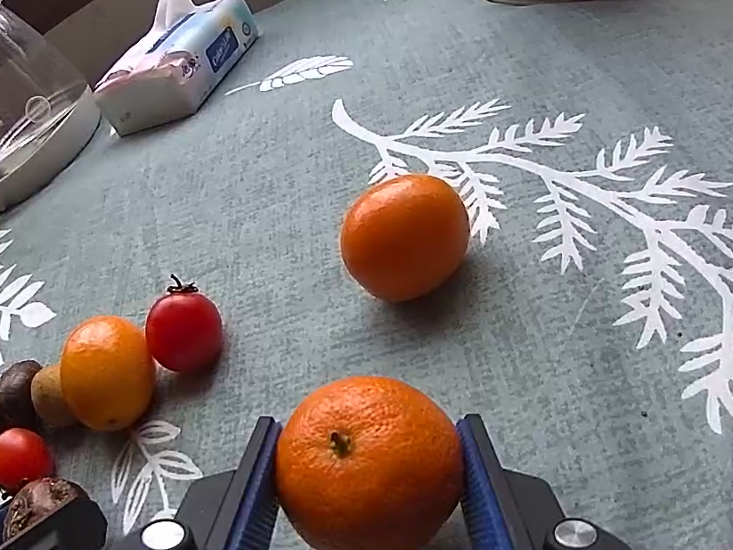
(1) In the camera image, which one lacks the other on its left side: the dark wrinkled fruit at pixel (x=5, y=400) or the smaller orange at pixel (x=406, y=231)?
Solution: the dark wrinkled fruit
(2) After the dark wrinkled fruit at pixel (x=5, y=400) and the red tomato at pixel (x=183, y=335) trade places, the dark wrinkled fruit at pixel (x=5, y=400) ends up on which side of where it started in the image, left or right?
Solution: right
(3) If a banner gradually covered the image from the top down, which of the dark wrinkled fruit at pixel (x=5, y=400) or the smaller orange at pixel (x=406, y=231) would be hidden first?
Solution: the smaller orange
(4) If the photo were cut vertically halfway between the red tomato at pixel (x=183, y=335) and the smaller orange at pixel (x=406, y=231), would the red tomato at pixel (x=183, y=335) be on the right or left piece?
Solution: left
